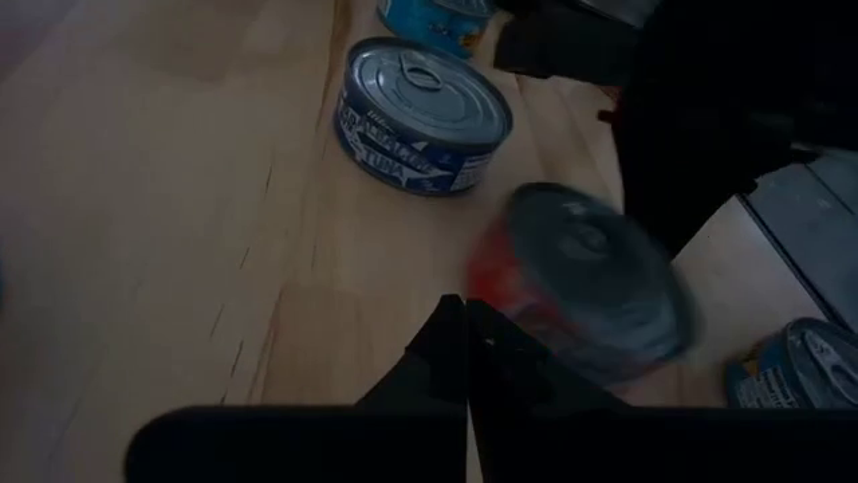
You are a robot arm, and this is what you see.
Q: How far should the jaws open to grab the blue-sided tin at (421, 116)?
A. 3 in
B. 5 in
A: A
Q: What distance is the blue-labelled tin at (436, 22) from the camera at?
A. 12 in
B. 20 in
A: A
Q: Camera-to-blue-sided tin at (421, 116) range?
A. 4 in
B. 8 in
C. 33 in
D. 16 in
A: B
